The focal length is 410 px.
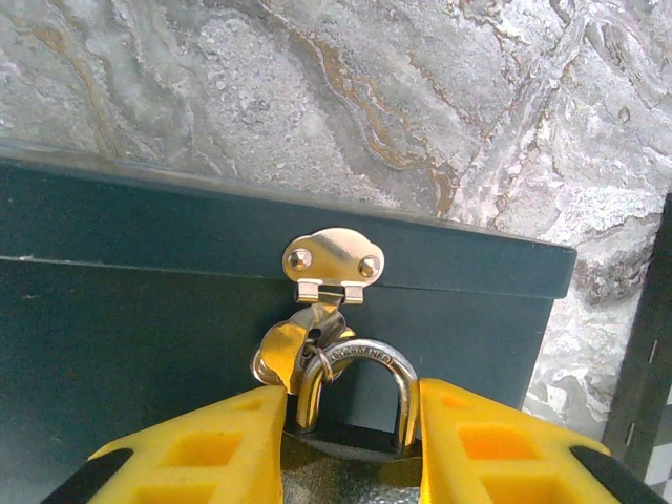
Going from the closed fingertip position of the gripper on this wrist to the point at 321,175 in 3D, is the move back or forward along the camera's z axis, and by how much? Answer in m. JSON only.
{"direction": "forward", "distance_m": 0.126}

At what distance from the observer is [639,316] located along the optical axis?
369mm

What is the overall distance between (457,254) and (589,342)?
32.7 centimetres

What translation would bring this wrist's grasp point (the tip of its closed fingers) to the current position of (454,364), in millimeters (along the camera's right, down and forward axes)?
(29, -5, 17)

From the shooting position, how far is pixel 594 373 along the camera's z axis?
1.196 ft

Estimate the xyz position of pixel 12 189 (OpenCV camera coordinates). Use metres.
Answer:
(-0.049, -0.009, 0.061)

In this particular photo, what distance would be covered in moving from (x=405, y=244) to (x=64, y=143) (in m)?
0.157

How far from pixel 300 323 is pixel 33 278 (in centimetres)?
4.8

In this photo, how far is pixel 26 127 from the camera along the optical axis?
16.2cm

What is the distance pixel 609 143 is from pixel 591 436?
0.267 meters

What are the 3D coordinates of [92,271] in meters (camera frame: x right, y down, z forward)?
(-0.045, 0.003, 0.074)

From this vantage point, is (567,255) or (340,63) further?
(340,63)

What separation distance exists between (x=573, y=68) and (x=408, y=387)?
0.293 meters

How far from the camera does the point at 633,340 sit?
372mm

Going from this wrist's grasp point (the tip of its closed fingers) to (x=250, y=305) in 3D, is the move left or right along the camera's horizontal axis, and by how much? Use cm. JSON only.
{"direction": "left", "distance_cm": 2.0}

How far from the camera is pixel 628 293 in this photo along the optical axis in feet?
1.186

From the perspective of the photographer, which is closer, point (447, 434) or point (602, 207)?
point (447, 434)

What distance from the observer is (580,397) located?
0.362 metres

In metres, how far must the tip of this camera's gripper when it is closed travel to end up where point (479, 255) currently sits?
0.047

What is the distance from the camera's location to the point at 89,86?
16.8 cm

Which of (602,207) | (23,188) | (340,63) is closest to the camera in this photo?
(23,188)

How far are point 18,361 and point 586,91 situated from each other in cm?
34.6

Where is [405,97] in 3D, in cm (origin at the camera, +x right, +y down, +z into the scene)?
(3.6, -8.7, 23.1)

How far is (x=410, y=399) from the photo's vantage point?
0.271 ft

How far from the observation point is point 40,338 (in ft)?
0.245

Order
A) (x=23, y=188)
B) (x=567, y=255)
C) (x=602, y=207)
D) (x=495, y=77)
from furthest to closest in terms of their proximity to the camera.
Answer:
(x=602, y=207) → (x=495, y=77) → (x=567, y=255) → (x=23, y=188)

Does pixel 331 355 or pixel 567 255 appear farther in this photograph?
pixel 567 255
